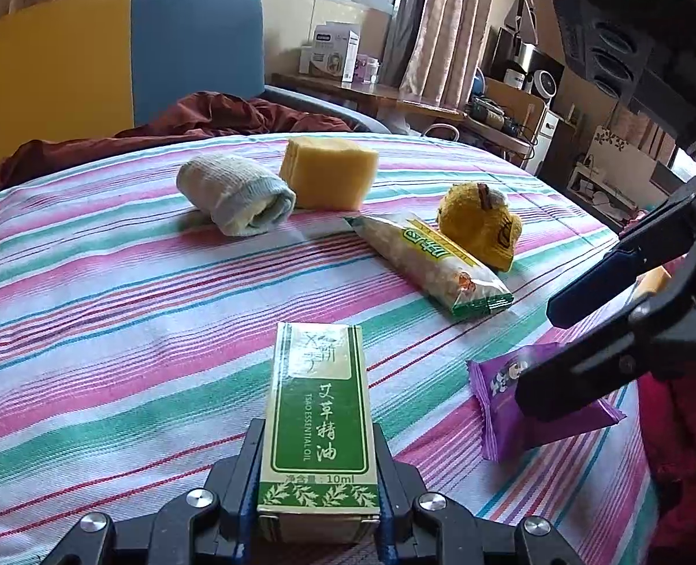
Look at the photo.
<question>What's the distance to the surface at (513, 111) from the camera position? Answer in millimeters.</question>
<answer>1842</answer>
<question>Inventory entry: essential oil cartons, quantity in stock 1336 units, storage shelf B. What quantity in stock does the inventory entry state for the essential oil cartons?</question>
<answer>1336 units</answer>
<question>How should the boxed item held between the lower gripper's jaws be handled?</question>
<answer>It should be gripped gently by its sides so that the carton is not crushed.</answer>
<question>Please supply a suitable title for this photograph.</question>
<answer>Robotic Grippers at Work above a Striped Cloth.</answer>
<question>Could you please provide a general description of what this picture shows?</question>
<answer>The picture shows robotic grippers over a striped cloth on which a small green box, two wrapped packets, a yellow block and two rolled fabric items are placed, with a furnished room in the background.</answer>
